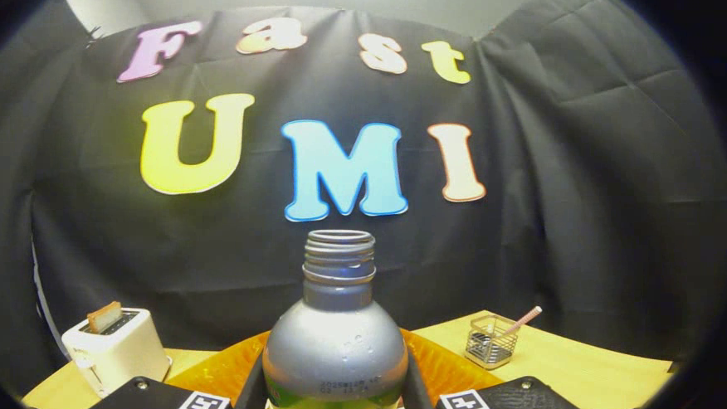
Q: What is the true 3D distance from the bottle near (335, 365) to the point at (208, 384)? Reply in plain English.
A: approx 2.1 in
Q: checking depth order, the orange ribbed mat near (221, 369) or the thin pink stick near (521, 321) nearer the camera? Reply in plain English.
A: The orange ribbed mat is the nearer one.
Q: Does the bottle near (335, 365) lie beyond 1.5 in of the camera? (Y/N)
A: Y.
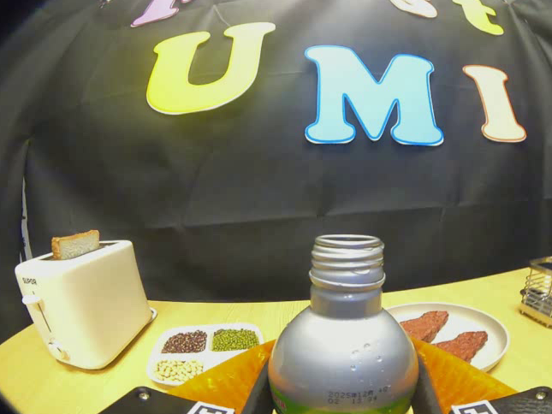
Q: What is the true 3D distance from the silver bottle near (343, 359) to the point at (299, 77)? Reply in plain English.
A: approx 25.3 in
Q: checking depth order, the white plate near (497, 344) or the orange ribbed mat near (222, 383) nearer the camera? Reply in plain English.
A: The orange ribbed mat is the nearer one.
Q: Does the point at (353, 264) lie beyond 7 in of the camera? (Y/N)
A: N.
